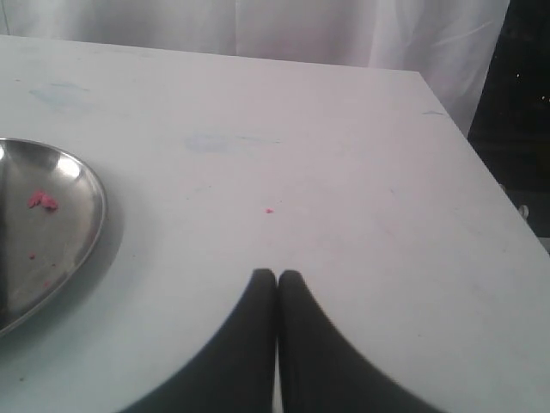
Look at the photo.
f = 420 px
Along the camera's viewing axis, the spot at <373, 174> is 46.9 cm out.
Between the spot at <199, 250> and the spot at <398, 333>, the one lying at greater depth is the spot at <199, 250>.
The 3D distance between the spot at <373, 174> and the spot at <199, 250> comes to 21.7 cm.
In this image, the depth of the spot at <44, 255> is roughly 33.2 cm.
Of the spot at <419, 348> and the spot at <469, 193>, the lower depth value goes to the spot at <419, 348>.
